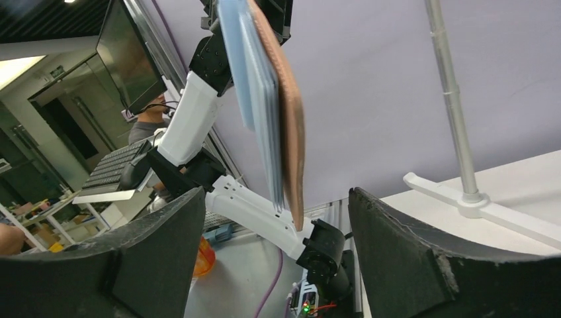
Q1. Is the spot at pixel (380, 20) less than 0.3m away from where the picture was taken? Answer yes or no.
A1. No

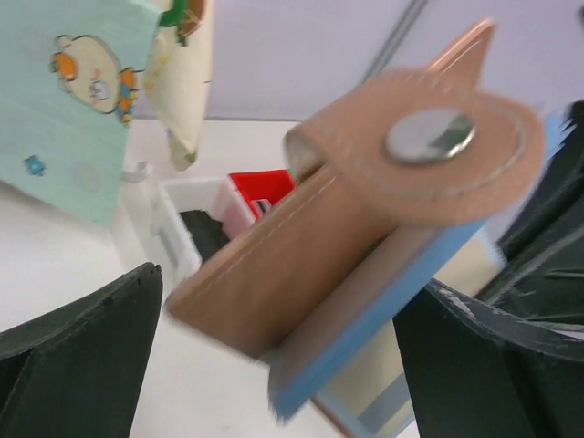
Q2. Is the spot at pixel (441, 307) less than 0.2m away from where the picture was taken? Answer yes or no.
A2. Yes

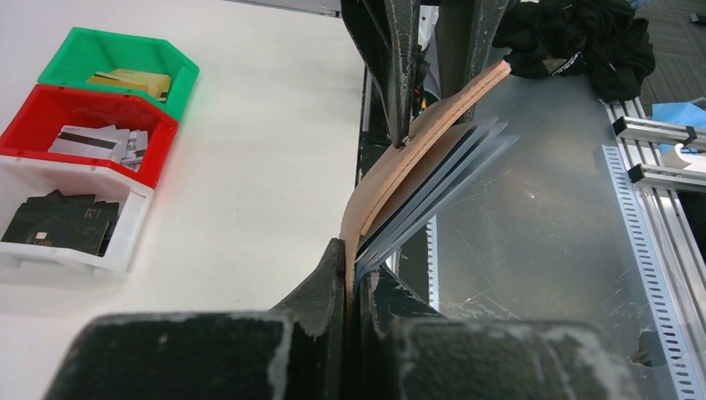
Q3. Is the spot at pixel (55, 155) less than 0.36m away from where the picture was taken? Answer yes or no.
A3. No

